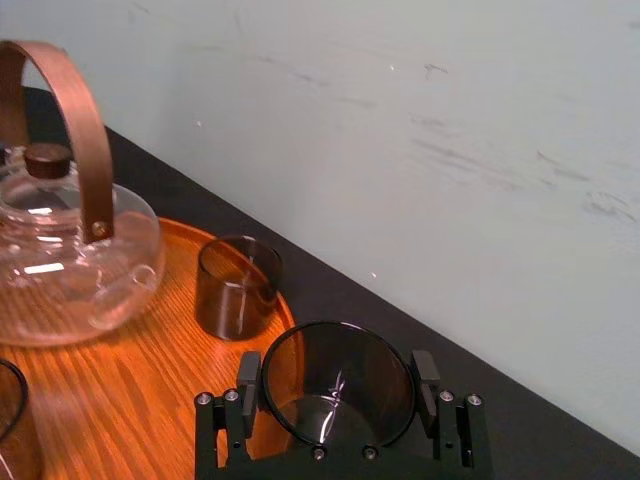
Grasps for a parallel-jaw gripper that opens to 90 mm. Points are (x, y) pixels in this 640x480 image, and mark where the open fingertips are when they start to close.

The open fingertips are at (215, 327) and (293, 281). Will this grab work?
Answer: Yes

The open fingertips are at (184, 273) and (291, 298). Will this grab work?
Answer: Yes

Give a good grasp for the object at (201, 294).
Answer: [[182, 279], [289, 293]]

